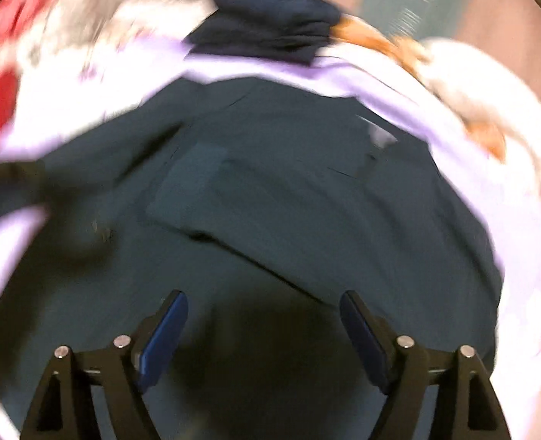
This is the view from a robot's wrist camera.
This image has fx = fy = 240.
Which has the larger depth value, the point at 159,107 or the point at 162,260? The point at 159,107 is deeper.
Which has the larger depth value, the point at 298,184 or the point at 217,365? The point at 298,184 is deeper.
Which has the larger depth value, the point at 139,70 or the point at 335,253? The point at 139,70 is deeper.
